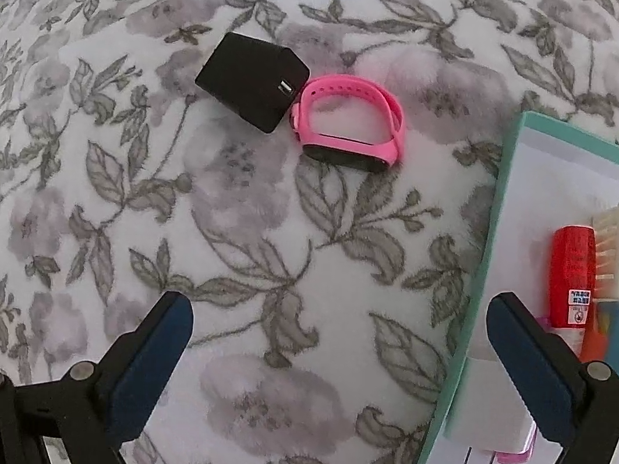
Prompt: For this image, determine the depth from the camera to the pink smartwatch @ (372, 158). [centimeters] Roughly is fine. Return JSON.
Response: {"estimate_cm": 17}

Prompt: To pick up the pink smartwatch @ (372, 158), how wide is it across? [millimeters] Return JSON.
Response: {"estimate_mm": 61}

